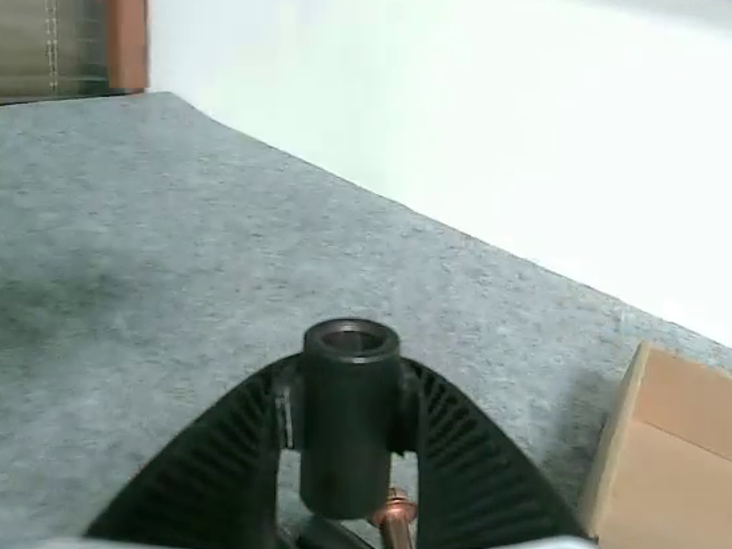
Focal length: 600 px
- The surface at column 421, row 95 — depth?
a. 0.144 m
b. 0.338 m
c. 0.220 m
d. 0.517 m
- d.
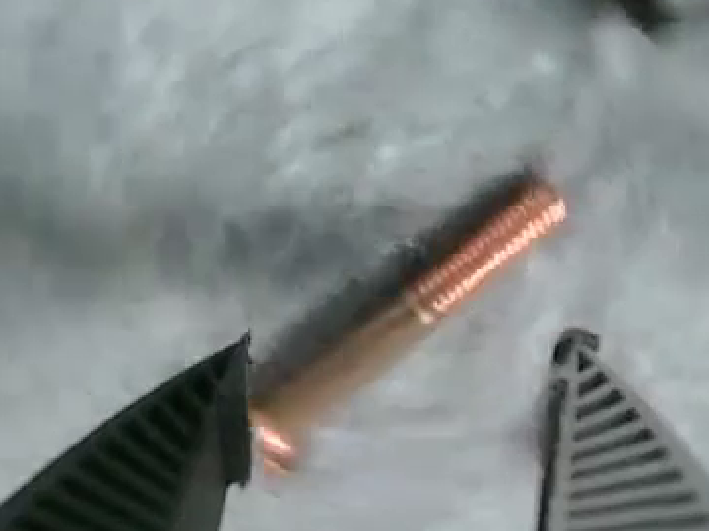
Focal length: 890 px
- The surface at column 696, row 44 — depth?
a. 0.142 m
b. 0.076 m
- a.
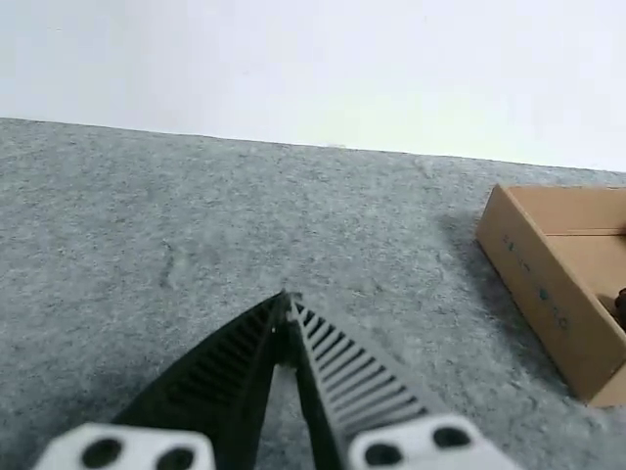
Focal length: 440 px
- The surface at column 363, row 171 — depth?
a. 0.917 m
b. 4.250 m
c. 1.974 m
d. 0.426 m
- d.
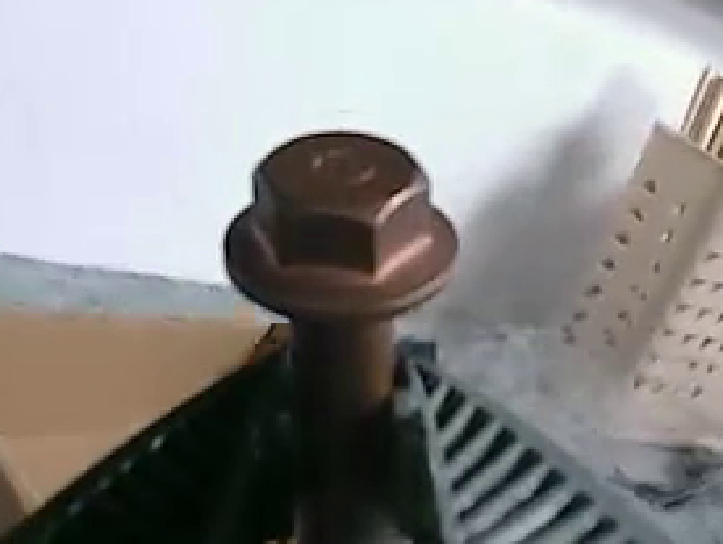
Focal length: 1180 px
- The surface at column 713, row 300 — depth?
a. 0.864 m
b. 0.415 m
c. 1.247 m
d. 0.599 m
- d.
